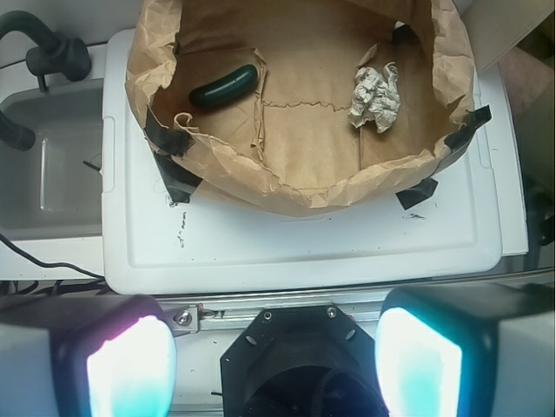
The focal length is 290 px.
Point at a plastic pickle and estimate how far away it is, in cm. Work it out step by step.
Pixel: (225, 87)
Opposite edges: (194, 105), (258, 74)
Size in the image = √((258 - 194)² + (105 - 74)²) = 71 px
Physical size ≈ 7.3 cm
Depth = focal length · physical size / size in the image = 290 · 7.3 / 71 = 29.8 cm
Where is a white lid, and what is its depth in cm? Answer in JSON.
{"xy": [304, 248], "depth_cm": 28.6}
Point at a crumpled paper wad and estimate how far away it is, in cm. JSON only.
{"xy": [374, 97], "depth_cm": 26.2}
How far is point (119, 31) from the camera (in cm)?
31.7
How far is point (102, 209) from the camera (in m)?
0.30
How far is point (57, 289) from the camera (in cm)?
29.9
